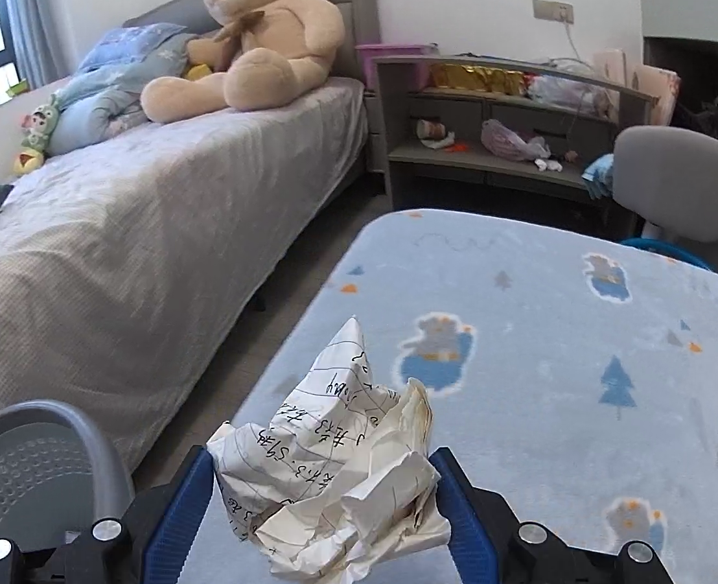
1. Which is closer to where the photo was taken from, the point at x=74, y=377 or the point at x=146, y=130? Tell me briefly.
The closer one is the point at x=74, y=377.
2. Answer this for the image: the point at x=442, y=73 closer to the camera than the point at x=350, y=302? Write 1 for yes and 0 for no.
0
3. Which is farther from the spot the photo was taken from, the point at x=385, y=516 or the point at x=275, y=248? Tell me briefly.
The point at x=275, y=248 is more distant.
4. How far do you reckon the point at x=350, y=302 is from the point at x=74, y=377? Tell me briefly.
About 18.1 inches.
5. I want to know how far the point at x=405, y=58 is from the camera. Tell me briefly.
It's roughly 40.2 inches from the lens.
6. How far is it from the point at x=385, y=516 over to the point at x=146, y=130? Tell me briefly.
About 53.9 inches apart.
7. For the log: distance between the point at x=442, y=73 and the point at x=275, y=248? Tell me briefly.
41.0 inches or so.
